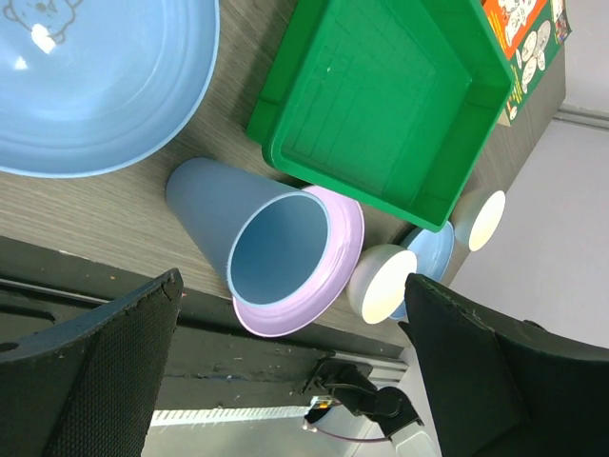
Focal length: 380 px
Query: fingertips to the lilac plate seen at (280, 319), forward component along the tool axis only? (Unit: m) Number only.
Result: 0.135
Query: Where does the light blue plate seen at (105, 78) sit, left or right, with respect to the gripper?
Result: left
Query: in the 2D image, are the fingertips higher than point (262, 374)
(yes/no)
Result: Yes.
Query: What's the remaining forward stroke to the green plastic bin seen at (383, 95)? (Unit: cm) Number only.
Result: 32.6
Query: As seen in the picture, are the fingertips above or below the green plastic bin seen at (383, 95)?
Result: Below.
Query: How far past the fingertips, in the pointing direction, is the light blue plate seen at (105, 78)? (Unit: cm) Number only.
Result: 16.2
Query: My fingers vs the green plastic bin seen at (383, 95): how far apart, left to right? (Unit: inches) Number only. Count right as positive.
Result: 3.9
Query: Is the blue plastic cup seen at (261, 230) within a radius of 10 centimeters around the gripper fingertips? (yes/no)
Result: No.
